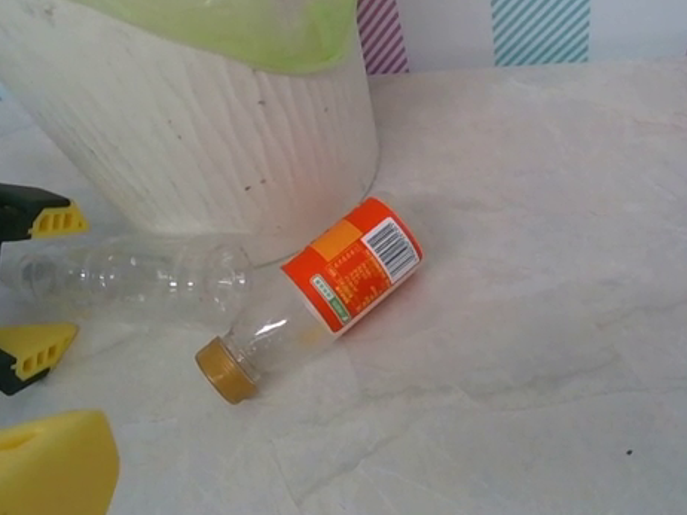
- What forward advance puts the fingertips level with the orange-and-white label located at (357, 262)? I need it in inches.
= 9.4
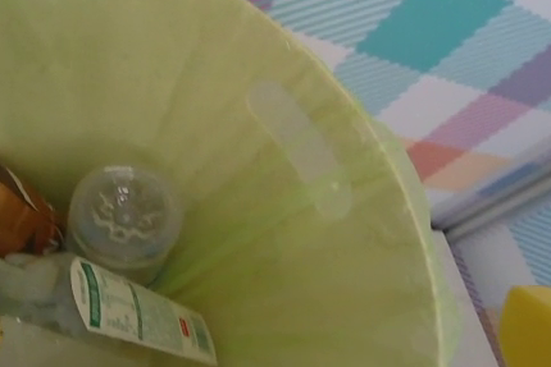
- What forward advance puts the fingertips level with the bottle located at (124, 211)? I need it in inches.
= 7.0
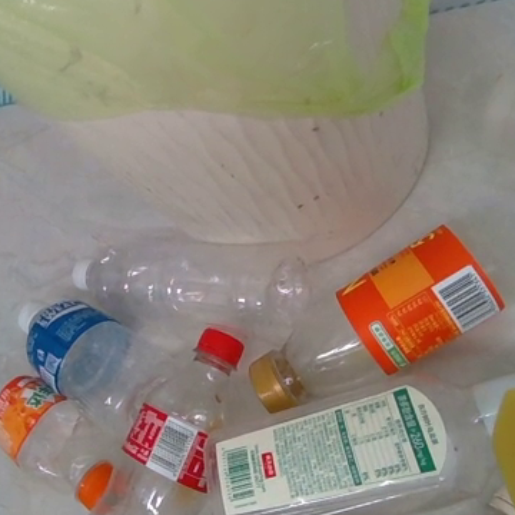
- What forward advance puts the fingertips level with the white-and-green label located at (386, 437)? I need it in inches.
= 5.1
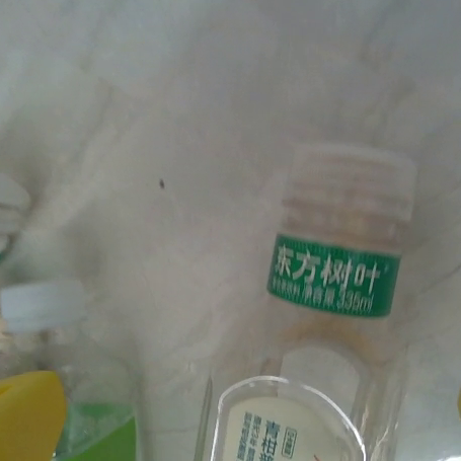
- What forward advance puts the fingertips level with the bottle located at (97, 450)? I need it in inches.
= 1.4
